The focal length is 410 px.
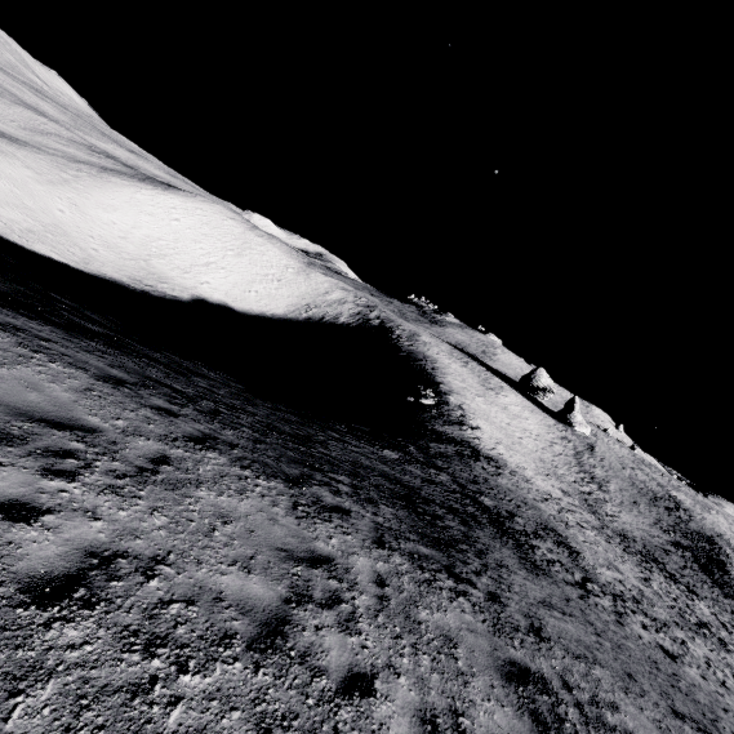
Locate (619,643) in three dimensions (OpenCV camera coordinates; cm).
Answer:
(742, 812, 1244)

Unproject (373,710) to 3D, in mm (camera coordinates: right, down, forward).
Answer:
(66, 3730, 4560)

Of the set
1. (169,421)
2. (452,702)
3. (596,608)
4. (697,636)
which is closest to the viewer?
(452,702)

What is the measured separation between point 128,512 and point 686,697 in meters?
15.2

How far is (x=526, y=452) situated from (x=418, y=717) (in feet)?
193

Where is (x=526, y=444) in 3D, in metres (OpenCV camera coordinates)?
(24.04, 11.70, 62.87)

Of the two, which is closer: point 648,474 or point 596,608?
point 596,608

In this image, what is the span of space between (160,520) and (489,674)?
5.48 m

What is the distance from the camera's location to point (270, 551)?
19.7 ft

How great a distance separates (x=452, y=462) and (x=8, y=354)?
25854mm

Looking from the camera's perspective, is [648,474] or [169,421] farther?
[648,474]

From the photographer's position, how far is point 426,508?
543 inches

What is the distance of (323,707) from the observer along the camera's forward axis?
13.8 feet

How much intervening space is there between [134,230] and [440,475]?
260ft

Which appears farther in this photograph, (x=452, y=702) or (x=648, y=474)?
(x=648, y=474)

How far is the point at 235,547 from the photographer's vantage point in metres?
5.60

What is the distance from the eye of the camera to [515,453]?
2036 inches

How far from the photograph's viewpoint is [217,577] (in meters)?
4.93

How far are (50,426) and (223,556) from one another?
297 centimetres

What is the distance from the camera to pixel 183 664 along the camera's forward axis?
12.3 feet

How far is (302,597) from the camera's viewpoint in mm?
5515

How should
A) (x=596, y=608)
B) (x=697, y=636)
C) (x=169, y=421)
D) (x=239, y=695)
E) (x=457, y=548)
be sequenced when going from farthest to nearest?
1. (x=697, y=636)
2. (x=596, y=608)
3. (x=457, y=548)
4. (x=169, y=421)
5. (x=239, y=695)

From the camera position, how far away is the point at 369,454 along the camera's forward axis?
17.3 m
